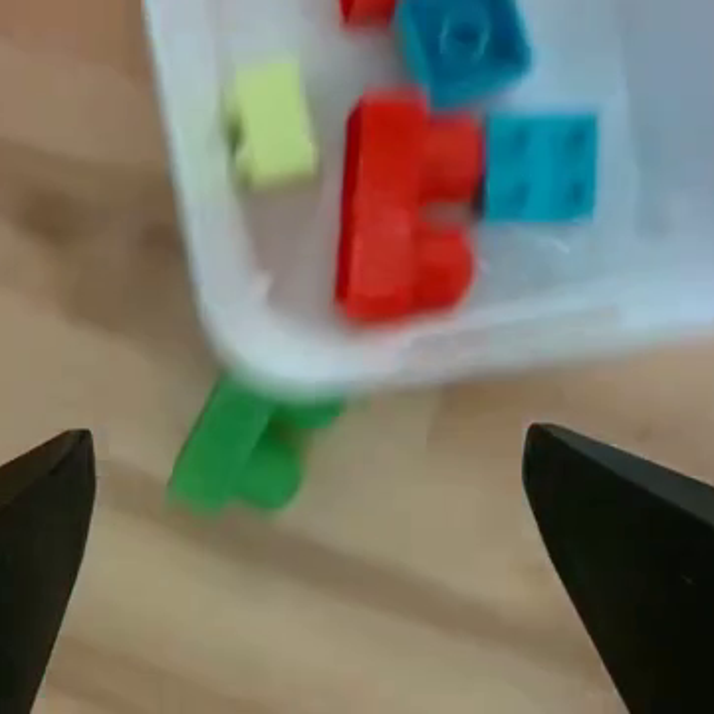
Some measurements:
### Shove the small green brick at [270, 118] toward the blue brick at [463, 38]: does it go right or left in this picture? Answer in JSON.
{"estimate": "right"}

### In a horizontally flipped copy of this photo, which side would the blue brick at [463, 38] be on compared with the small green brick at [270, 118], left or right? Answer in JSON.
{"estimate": "left"}

